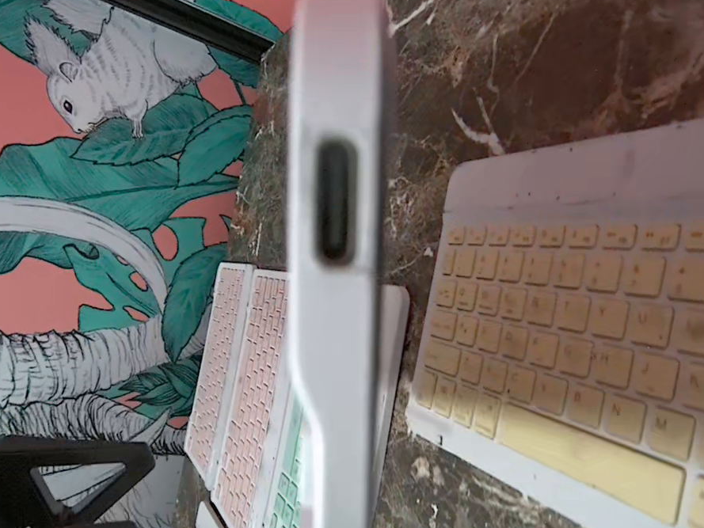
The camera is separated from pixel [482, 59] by 13 inches.
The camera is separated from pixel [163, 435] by 29 inches.
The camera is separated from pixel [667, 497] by 7 inches.
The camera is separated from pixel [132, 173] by 28 inches.
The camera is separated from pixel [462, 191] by 12 inches.
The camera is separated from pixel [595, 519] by 8 inches.
